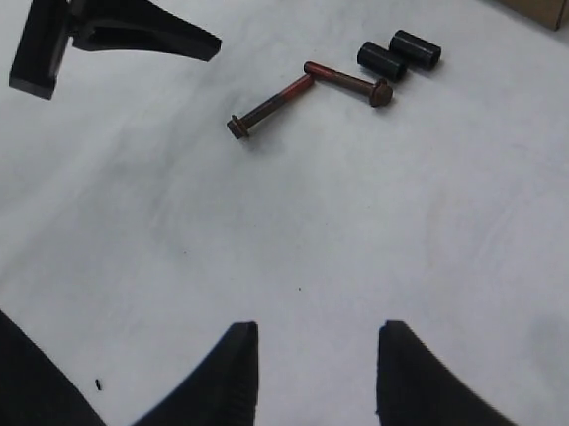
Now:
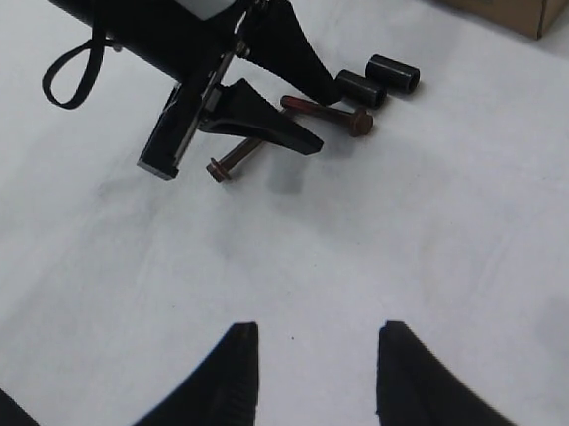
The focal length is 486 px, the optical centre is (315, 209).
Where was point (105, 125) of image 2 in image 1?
[127, 73]
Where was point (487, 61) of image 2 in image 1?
[506, 47]
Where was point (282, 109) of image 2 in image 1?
[304, 74]
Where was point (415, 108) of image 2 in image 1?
[434, 84]
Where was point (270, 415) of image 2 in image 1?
[273, 357]
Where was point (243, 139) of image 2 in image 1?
[267, 100]
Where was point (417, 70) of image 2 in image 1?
[438, 48]
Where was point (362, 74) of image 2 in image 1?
[386, 47]
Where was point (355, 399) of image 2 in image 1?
[355, 348]
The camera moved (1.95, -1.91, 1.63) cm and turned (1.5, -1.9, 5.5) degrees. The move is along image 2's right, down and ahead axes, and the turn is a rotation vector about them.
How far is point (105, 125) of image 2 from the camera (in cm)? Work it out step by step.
Same point in image 1: (127, 73)
Lens distortion: small
Corrected for the turn = (127, 73) rotated by (-1.5, 1.9, -5.5) degrees = (135, 106)
Parallax in x = 135 - 105 = 30 px
Pixels from centre = 135 - 315 = -180 px
Depth = (focal length * move right - pixels from centre * move ahead) / parallax = (486 * 1.95 - (-180) * 1.63) / 30 = (947.7 - (-293.4)) / 30 = 1241.1 / 30 = 41.4 cm
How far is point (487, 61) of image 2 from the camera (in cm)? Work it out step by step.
Same point in image 1: (506, 47)
Lens distortion: small
Corrected for the turn = (506, 47) rotated by (-1.5, 1.9, -5.5) degrees = (507, 41)
Parallax in x = 507 - 487 = 20 px
Pixels from centre = 507 - 315 = 192 px
Depth = (focal length * move right - pixels from centre * move ahead) / parallax = (486 * 1.95 - 192 * 1.63) / 20 = (947.7 - 312.96) / 20 = 634.74 / 20 = 31.7 cm
